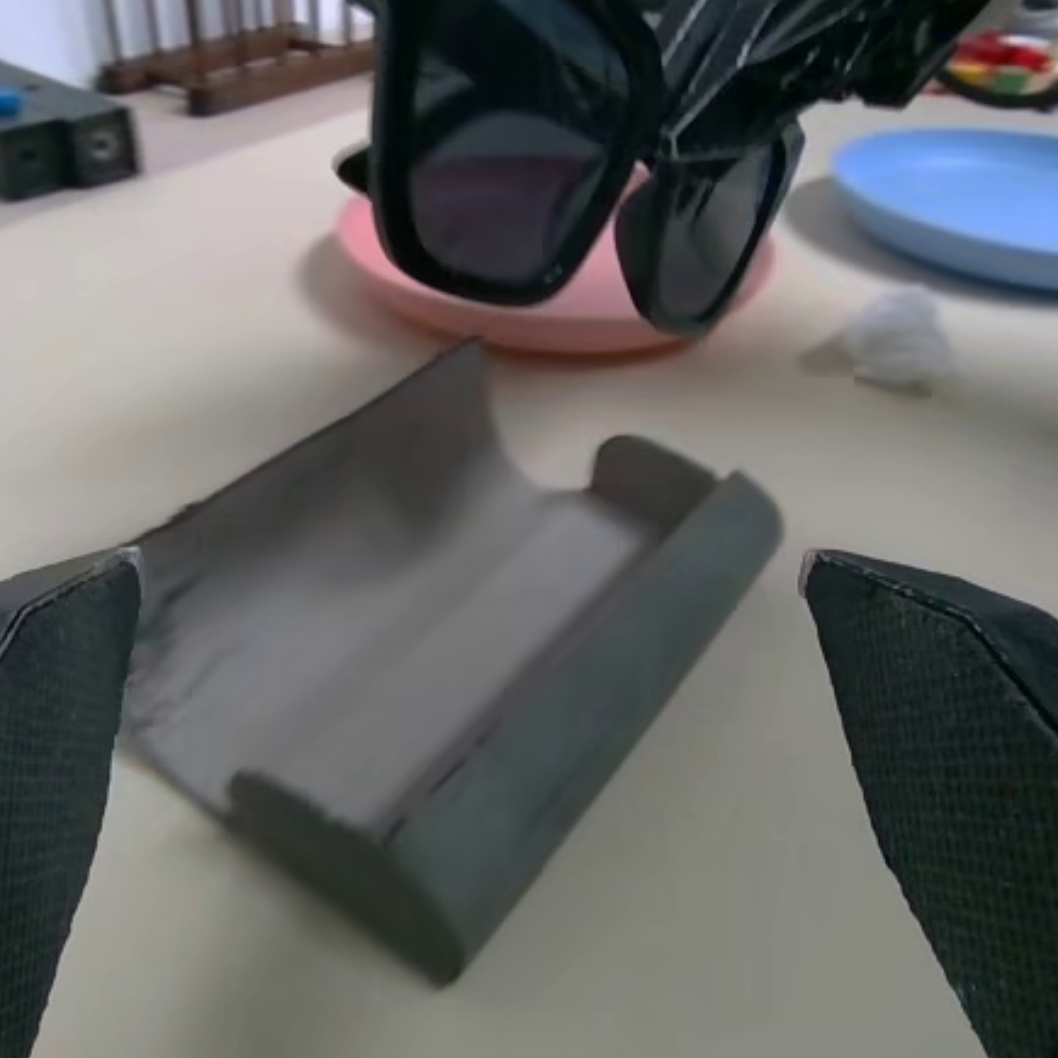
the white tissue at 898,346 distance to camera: 34.5 centimetres
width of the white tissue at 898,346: 3.3 centimetres
